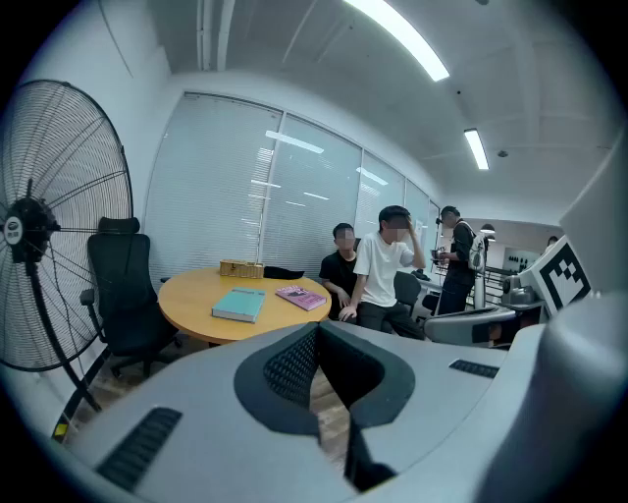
Say the depth of the pink book at pixel (301, 296). (Unit: centimeters) Leave out the unit. 73.7
I'd like to know how much farther the spot at pixel (282, 137) is than the teal book at pixel (238, 305) from where the camera is. (Unit: centimeters) Leave out the unit. 67.0
Depth to the spot at pixel (344, 293), please. (Unit: centimeters) Leave out the unit. 116.0
